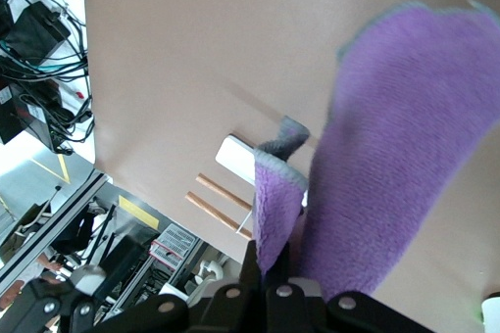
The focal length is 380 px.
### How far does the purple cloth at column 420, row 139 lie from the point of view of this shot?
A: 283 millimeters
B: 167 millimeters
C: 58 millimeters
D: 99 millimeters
B: 167 millimeters

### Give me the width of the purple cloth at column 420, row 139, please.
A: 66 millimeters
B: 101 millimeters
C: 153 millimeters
A: 66 millimeters

